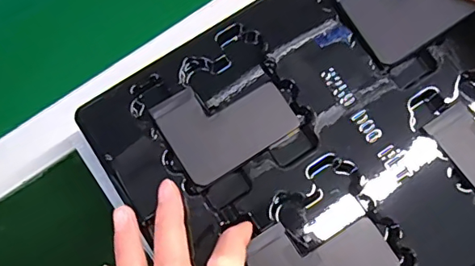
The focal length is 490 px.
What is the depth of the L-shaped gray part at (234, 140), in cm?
30.9
